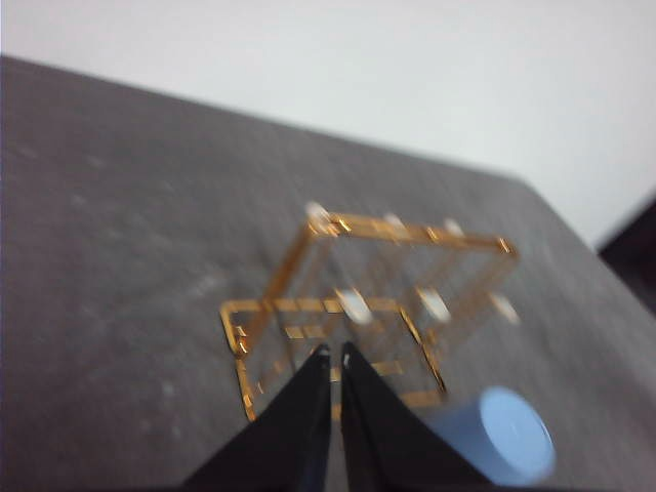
Does the cupholder at column 308, row 308 lie closer than 90 cm to the tips of the claw? Answer yes or no.
Answer: Yes
